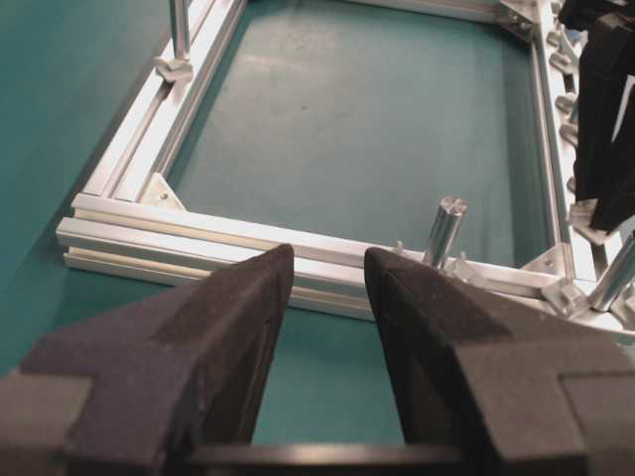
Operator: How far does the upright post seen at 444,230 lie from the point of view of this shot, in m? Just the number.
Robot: 0.301
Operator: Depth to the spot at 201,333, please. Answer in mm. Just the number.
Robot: 82
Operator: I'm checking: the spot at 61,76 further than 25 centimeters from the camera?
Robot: Yep.
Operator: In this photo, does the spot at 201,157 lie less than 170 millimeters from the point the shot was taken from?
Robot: Nope.
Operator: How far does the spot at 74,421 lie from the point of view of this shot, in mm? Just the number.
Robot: 65
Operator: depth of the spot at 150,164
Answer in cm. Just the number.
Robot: 37.4
